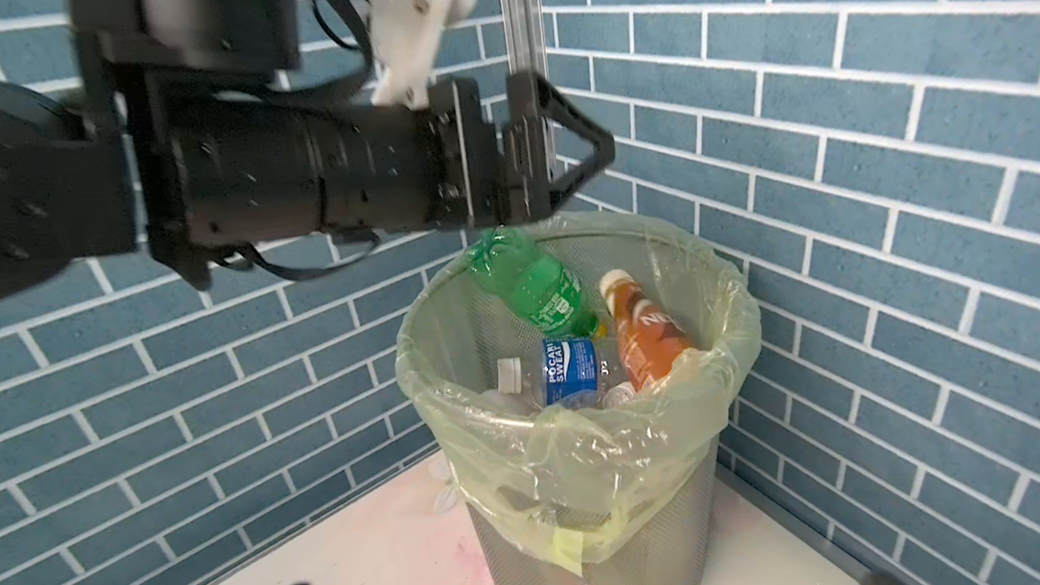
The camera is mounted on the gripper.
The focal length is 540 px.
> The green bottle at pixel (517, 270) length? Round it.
approximately 15 centimeters
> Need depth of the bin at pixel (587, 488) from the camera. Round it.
approximately 30 centimeters
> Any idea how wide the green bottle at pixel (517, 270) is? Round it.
approximately 6 centimeters
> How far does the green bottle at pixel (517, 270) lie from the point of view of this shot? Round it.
approximately 50 centimeters
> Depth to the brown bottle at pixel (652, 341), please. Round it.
approximately 43 centimeters
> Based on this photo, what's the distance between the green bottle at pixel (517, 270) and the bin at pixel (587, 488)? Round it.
approximately 24 centimeters
